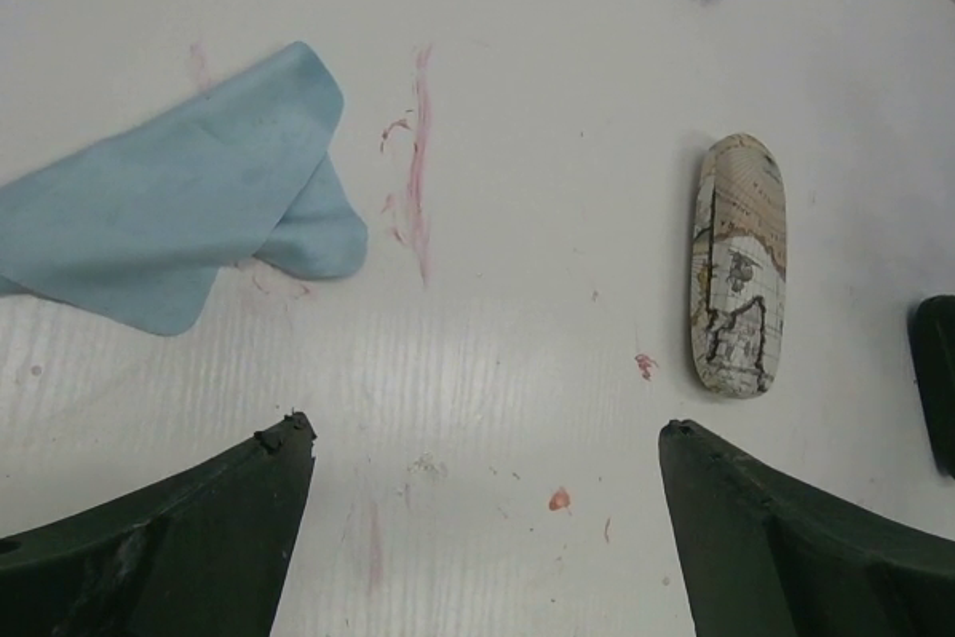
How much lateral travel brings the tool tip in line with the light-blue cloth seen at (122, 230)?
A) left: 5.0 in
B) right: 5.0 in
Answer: A
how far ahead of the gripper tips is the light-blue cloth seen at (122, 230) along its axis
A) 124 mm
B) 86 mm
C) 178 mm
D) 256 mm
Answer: B
